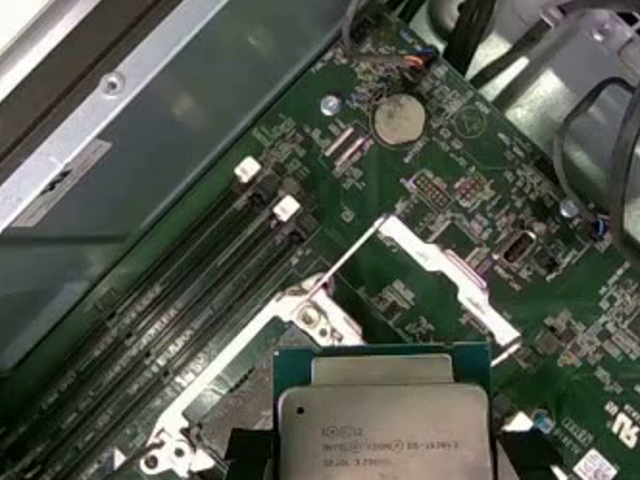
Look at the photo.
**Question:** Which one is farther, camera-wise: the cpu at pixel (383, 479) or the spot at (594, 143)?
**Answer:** The spot at (594, 143)

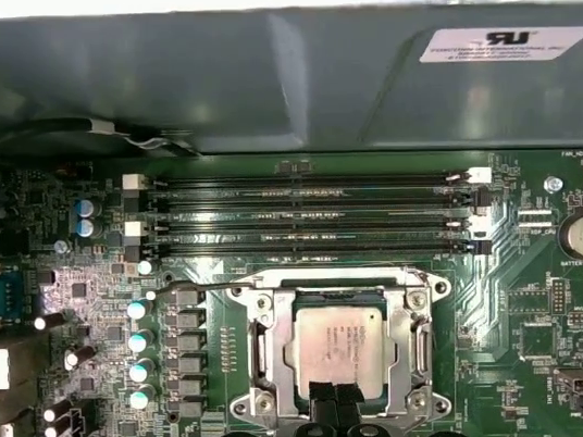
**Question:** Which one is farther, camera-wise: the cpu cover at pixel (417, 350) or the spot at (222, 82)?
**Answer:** The cpu cover at pixel (417, 350)

